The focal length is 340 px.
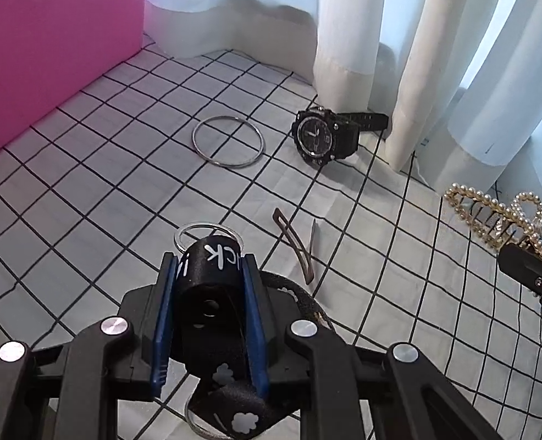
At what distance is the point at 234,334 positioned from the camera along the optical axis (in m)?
0.103

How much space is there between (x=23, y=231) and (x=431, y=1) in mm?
391

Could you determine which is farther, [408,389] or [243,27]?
[243,27]

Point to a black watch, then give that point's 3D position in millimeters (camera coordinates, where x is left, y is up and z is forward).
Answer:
(325, 139), at (-52, 73, 306)

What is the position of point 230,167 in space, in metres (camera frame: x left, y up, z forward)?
(0.037, 0.048, 0.305)

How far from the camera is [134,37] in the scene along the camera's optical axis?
351 mm

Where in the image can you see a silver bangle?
(228, 142)

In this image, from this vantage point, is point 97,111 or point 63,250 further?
point 97,111

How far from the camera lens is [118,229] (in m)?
0.246

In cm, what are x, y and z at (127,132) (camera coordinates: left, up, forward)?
(14.0, 8.5, 30.1)

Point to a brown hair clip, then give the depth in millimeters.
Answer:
[298,249], 272 millimeters

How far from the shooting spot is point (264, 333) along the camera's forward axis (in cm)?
8.0

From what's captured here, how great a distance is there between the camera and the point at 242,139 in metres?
0.329

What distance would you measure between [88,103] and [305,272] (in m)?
0.283

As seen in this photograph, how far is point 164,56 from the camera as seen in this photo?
0.384 meters

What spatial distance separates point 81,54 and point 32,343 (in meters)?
0.286

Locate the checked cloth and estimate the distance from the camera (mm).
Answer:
(77,207), 245 mm

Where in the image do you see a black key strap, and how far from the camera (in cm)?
(209, 306), 10.3 cm

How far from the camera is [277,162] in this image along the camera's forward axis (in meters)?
0.321

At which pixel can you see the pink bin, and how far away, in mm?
(11, 53), 196 mm

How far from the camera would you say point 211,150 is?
1.022ft

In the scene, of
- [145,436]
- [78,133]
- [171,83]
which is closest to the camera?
[145,436]

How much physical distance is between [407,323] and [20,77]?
403 mm
